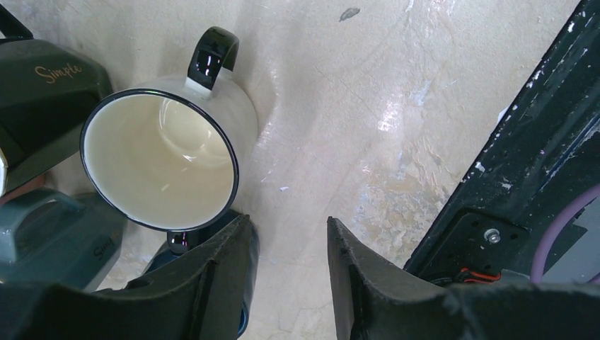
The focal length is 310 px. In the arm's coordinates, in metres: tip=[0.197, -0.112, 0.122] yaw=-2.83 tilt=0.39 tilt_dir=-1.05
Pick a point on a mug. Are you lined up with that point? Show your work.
Mug: pixel (169, 134)
Going straight down, the gripper lands at: (305, 140)
Error right in the image ≈ -0.113 m
Error up in the image ≈ 0.003 m
Image right, in the arm's axes = (cos(yaw), sin(yaw)) = (cos(-2.83), sin(-2.83)) = (-0.952, -0.307)
Image up, in the arm's axes = (-sin(yaw), cos(yaw)) = (0.307, -0.952)
Move = error right × image right + error up × image up = -0.113 × (-0.952, -0.307) + 0.003 × (0.307, -0.952) = (0.108, 0.032) m
Target = tip + move = (0.197, -0.112) + (0.108, 0.032) = (0.305, -0.080) m
Distance to move = √(0.108² + 0.032²) = 0.113 m
Lined up (within 0.02 m)? 0.113 ≥ 0.02, so no
